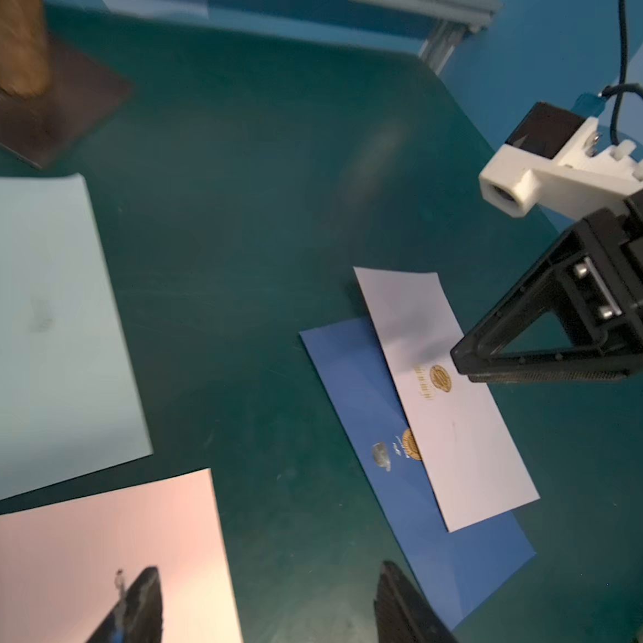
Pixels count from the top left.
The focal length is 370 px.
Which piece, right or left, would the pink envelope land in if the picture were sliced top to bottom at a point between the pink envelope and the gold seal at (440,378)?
left
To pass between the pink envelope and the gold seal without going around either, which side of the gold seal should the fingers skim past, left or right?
left
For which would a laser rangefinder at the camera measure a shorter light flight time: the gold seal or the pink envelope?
the pink envelope
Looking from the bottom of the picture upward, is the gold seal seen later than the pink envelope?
yes
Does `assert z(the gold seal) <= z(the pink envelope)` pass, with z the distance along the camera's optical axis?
no
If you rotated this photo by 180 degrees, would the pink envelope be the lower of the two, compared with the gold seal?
no
